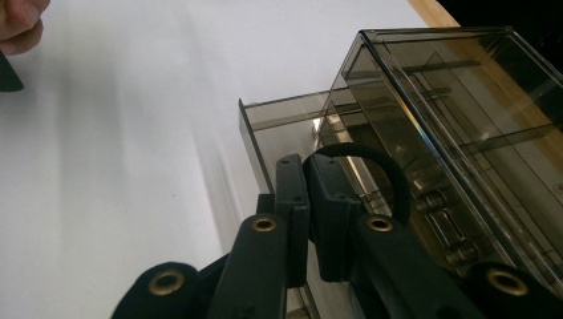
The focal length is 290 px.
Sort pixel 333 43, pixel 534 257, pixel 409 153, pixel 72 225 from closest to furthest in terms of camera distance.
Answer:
pixel 534 257 < pixel 409 153 < pixel 72 225 < pixel 333 43

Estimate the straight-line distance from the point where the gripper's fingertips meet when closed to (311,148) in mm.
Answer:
141

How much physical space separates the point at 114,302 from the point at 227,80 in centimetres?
19.5

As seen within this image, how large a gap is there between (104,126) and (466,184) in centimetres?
24.0

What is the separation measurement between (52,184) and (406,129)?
226 mm

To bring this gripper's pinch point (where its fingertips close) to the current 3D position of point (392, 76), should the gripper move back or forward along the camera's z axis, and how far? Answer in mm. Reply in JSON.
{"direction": "forward", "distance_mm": 46}

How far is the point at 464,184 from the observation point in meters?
0.128

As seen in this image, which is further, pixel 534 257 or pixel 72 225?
pixel 72 225

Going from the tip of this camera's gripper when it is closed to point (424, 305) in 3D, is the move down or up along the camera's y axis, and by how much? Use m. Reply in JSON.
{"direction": "down", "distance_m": 0.017}

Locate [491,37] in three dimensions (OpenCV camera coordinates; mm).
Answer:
(152, -88, 207)

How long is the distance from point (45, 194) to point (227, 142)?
0.414 feet

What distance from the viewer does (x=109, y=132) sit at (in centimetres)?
21.9

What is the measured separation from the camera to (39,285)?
162 mm

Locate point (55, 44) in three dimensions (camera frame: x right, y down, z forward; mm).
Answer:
(-198, -101, 252)

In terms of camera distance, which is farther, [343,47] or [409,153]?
[343,47]

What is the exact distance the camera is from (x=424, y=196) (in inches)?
5.59

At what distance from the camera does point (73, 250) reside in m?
0.174

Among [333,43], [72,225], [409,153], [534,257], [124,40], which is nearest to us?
[534,257]

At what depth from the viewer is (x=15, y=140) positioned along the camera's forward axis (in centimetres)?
20.1

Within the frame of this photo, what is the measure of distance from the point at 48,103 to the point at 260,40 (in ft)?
0.659

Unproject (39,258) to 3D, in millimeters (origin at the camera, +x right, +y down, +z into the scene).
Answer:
(-142, 58, 169)

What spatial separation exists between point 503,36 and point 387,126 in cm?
12.8

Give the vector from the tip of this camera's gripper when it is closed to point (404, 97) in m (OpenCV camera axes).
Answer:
(0.057, -0.039, 0.040)

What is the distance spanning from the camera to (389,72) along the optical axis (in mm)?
160

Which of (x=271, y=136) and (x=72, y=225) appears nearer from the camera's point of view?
(x=72, y=225)

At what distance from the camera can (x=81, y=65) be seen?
246 mm

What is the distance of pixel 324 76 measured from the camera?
0.993ft
